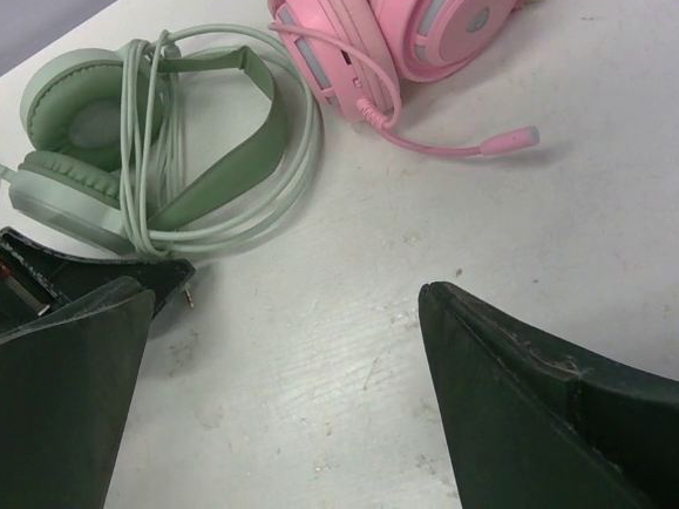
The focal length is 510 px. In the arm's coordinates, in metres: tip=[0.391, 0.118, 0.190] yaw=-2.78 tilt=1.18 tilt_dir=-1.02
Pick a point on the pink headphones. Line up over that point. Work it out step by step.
Pink headphones: pixel (408, 27)
Spot straight below the gripper: (410, 329)
Offset right in the picture ≈ 0.024 m
Offset up in the picture ≈ 0.154 m
Picture right, in the arm's axes = (cos(yaw), sin(yaw)) = (cos(-2.78), sin(-2.78)) = (-0.935, -0.354)
Picture up, in the arm's axes = (-sin(yaw), cos(yaw)) = (0.354, -0.935)
Move = offset right * picture right + offset up * picture up = 0.024 * (-0.935, -0.354) + 0.154 * (0.354, -0.935) = (0.032, -0.152) m
Target = tip + move = (0.391, 0.118) + (0.032, -0.152) = (0.423, -0.034) m
Distance to move = sqrt(0.032^2 + (-0.152)^2) = 0.155 m
Lined up before the move (within 0.02 m)? 0.155 >= 0.02, so no
